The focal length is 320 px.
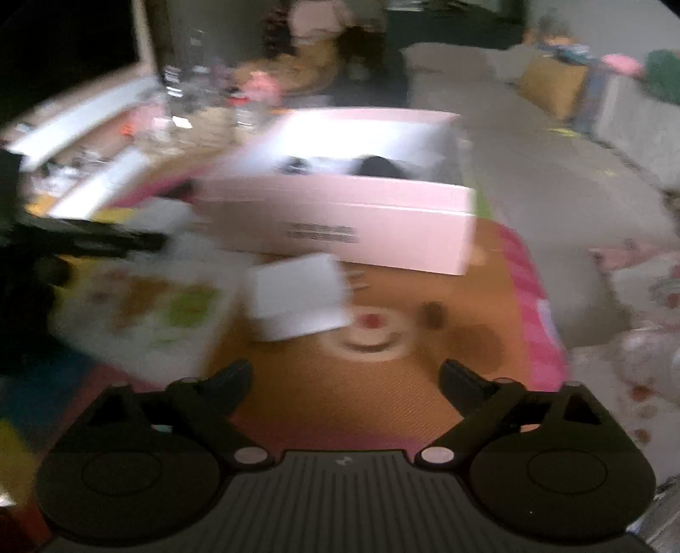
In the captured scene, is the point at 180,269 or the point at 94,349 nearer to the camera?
the point at 94,349

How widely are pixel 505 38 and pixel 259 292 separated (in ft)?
7.902

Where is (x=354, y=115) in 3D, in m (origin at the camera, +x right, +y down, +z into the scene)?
(0.008, -0.202, 0.334)

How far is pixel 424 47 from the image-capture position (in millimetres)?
1547

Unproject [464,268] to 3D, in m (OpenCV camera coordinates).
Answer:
(0.087, -0.015, 0.224)

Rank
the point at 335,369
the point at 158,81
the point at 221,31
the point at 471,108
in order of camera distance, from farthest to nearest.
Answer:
1. the point at 221,31
2. the point at 158,81
3. the point at 471,108
4. the point at 335,369

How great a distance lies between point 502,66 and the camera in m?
1.434

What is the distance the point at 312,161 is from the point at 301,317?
21.6 cm

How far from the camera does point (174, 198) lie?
0.348 meters

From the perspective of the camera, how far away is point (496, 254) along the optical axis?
23.3 cm

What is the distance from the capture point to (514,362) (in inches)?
6.50

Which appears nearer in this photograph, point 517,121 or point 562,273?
point 562,273

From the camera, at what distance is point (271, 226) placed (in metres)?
0.229

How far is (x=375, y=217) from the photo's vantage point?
0.202m

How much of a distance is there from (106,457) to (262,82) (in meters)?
1.413

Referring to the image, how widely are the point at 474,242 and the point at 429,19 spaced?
7.141 ft

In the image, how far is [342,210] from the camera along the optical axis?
8.05 inches

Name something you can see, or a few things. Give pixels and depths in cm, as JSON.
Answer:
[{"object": "open pink box", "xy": [361, 221], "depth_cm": 20.7}, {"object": "white charger block", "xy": [297, 298], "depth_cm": 18.2}]
